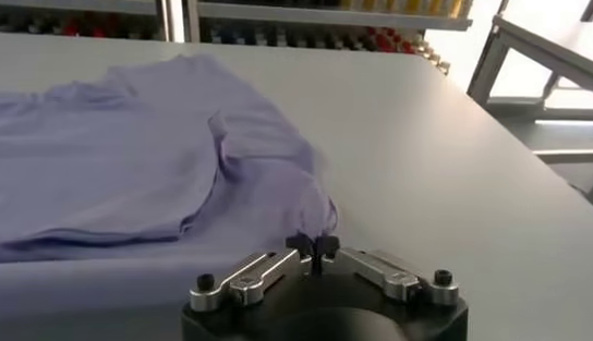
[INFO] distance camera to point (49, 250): 23.1cm
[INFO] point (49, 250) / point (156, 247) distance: 6.3cm
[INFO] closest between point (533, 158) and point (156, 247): point (156, 247)
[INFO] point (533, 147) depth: 199.3cm
